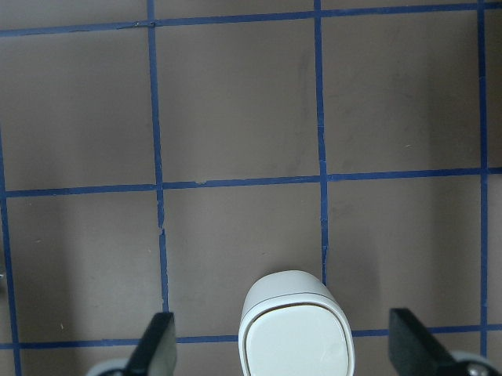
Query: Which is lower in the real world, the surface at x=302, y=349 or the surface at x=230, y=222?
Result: the surface at x=230, y=222
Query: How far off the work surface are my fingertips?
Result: 38.0cm
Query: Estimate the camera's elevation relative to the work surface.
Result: 53.4cm
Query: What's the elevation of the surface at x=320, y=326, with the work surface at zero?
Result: 13.7cm
